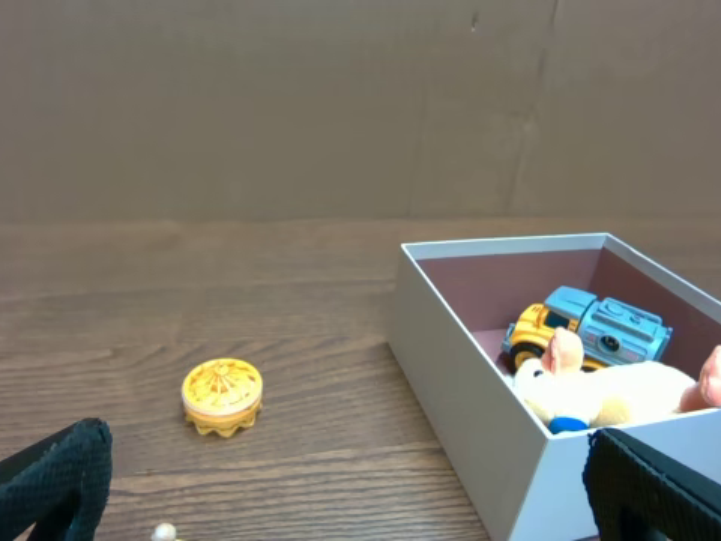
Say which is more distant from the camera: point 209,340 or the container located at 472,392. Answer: The farther one is point 209,340.
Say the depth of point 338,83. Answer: 55.1 cm.
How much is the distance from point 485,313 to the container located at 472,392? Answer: Roughly 15.7 cm.
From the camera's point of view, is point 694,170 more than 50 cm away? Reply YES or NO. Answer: YES
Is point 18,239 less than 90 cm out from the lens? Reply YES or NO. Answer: YES
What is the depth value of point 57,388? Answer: The depth is 33.3 cm.
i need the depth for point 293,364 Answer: Roughly 37.7 cm.
